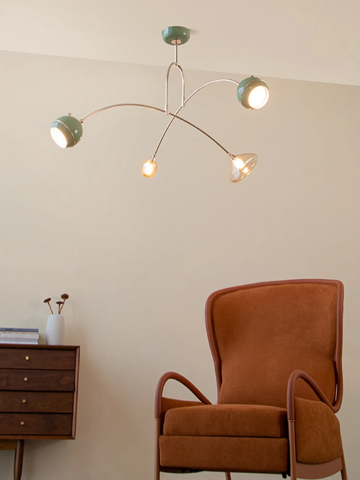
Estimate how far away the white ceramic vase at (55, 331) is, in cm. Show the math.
Edge pixels: (54, 313), (54, 345)
Physical span ≈ 20.7 cm
Apparent span = 345 − 313 = 32 px
Focal length ≈ 570 px
Distance from the camera = focal length × physical span ÷ apparent span = 570 × 20.7 ÷ 32 = 368.7 cm
